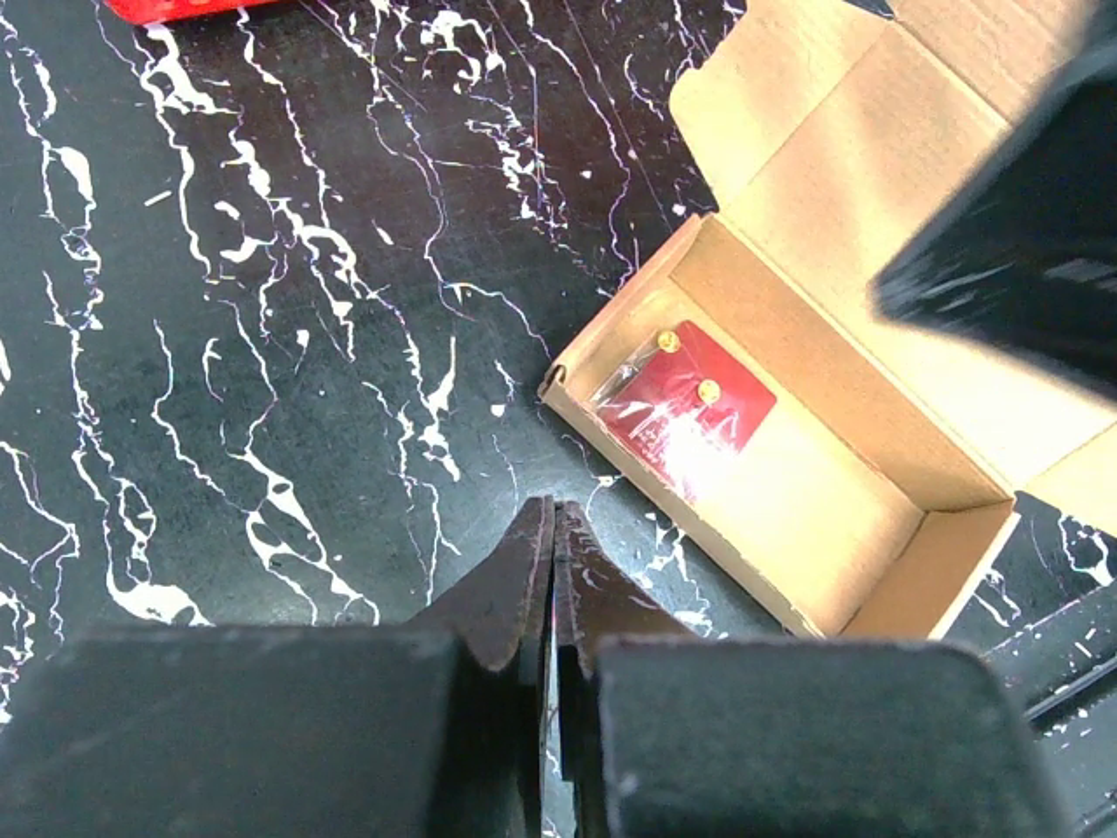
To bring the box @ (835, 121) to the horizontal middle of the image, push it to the left.
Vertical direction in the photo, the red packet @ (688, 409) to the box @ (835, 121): up.
